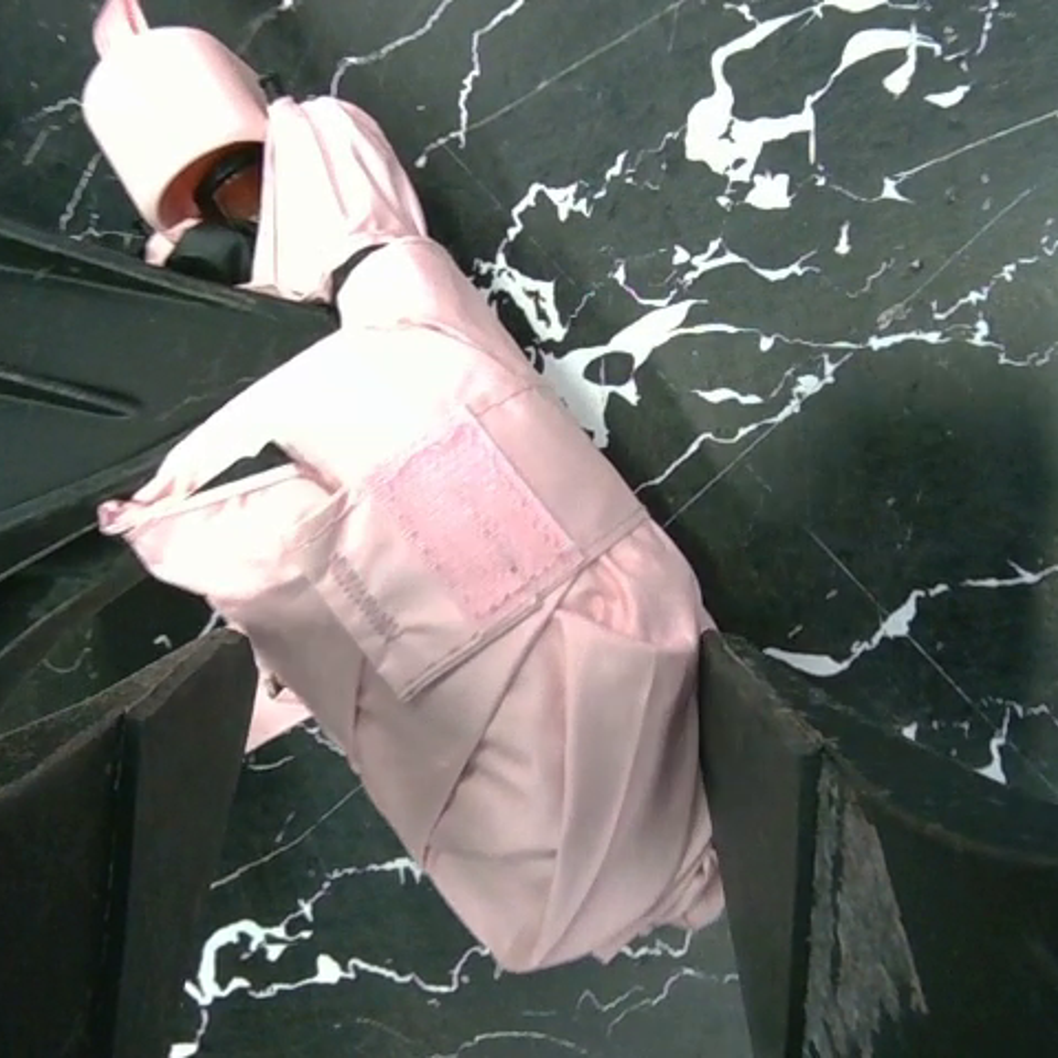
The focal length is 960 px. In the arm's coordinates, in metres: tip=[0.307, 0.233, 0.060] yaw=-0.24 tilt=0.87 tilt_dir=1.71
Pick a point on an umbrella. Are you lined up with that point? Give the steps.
Umbrella: at (441, 567)
Going straight down, the gripper lands at: (467, 651)
Offset right in the picture ≈ 0.003 m
Offset up in the picture ≈ 0.015 m
Picture right, in the arm's axes = (cos(yaw), sin(yaw)) = (cos(-0.24), sin(-0.24)) = (0.971, -0.238)
Picture up, in the arm's axes = (-sin(yaw), cos(yaw)) = (0.238, 0.971)
Move = offset right × picture right + offset up × picture up = 0.003 × (0.971, -0.238) + 0.015 × (0.238, 0.971) = (0.006, 0.014) m
New position = tip + move = (0.307, 0.233) + (0.006, 0.014) = (0.313, 0.247) m
Length of the move = √(0.006² + 0.014²) = 0.015 m
Lined up (within 0.02 m)? 0.015 < 0.02, so yes
